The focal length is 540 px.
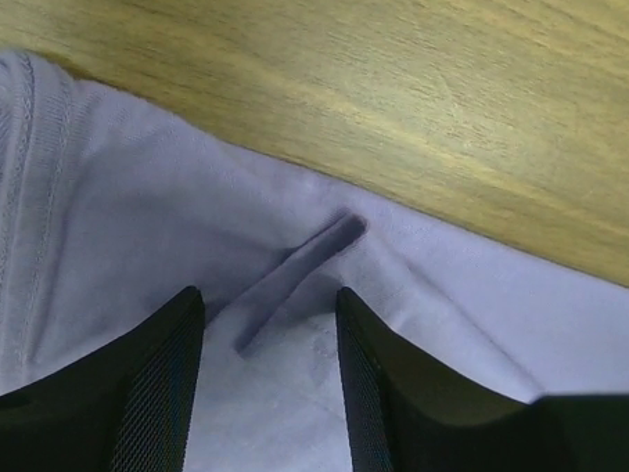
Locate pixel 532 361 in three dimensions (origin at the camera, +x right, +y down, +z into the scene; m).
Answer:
(0.078, 0.045, 0.197)

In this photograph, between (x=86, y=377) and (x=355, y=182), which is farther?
(x=355, y=182)

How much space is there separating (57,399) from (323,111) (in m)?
0.099

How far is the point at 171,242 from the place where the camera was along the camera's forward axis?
0.142 m

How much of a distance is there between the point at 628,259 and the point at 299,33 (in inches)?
5.66

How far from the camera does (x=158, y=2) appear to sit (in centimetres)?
12.4

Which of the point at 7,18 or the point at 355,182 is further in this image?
the point at 355,182

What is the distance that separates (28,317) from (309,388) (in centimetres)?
8.3

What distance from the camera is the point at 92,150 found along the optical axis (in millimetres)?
126

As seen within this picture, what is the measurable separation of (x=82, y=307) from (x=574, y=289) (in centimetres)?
16.0

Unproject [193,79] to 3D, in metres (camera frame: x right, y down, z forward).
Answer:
(-0.030, -0.039, 0.133)

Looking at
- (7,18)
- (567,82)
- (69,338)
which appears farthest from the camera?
(567,82)

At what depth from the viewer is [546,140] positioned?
0.169m

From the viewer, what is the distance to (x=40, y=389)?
0.075m

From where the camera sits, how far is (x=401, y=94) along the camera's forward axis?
15.0cm

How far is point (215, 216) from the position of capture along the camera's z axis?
14.2cm

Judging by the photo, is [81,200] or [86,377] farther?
[81,200]

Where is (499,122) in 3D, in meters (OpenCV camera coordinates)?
(0.055, -0.034, 0.162)

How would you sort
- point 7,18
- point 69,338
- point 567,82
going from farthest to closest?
point 567,82 > point 69,338 > point 7,18

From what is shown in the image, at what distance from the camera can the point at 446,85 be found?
0.502 feet

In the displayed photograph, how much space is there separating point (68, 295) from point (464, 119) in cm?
12.0

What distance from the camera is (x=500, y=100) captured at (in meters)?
0.160

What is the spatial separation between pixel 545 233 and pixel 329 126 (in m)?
0.085
